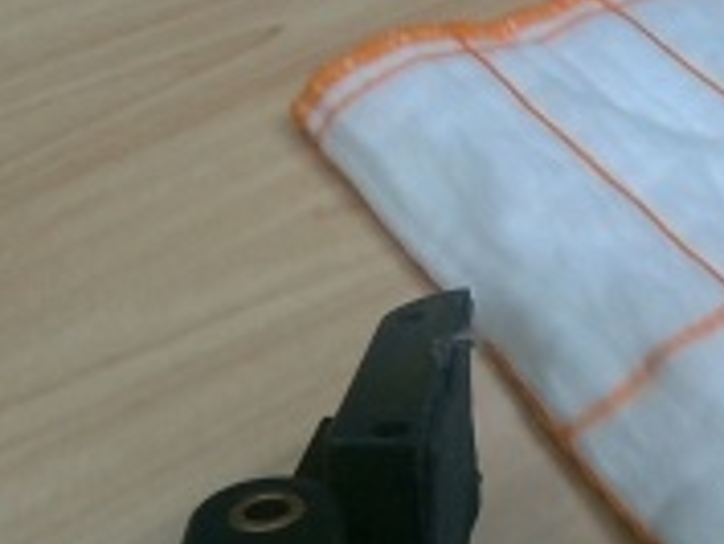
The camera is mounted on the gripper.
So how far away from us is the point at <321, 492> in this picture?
2.9 inches

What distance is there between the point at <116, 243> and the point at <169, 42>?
2.5 inches

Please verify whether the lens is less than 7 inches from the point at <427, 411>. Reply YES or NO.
YES

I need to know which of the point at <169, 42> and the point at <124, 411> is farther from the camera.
the point at <169, 42>

